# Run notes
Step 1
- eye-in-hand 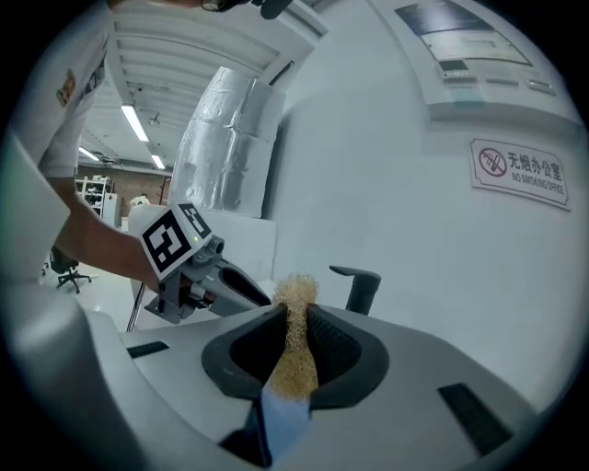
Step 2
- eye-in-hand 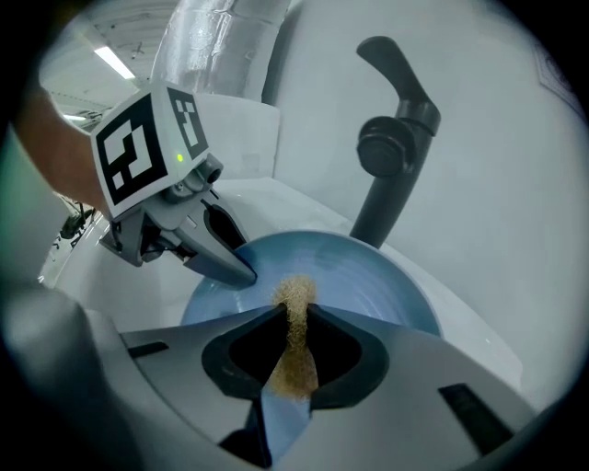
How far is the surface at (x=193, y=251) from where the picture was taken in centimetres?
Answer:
9.6cm
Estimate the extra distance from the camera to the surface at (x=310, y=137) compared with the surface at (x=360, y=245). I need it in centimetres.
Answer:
19.6cm
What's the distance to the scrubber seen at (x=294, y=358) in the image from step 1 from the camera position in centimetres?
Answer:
9.5cm
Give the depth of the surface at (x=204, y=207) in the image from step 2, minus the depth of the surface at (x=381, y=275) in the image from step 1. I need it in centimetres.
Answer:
-15.9cm
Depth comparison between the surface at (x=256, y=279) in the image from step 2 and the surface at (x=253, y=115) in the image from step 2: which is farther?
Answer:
the surface at (x=253, y=115) in the image from step 2
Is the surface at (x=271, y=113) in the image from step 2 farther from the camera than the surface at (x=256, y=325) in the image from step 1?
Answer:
yes
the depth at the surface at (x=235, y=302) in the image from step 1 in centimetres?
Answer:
14.8cm
